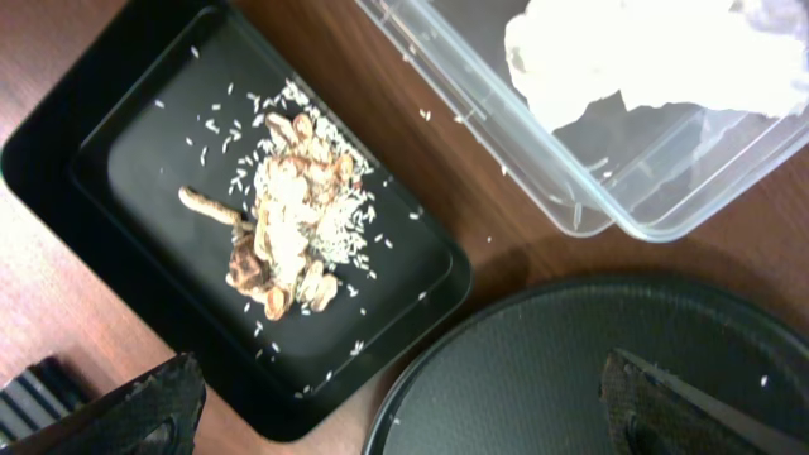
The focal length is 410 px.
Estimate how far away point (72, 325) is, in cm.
31.3
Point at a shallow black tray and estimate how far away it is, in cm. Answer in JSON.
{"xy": [99, 159], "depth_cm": 29.4}
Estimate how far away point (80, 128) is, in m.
0.282
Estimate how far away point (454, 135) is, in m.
0.285
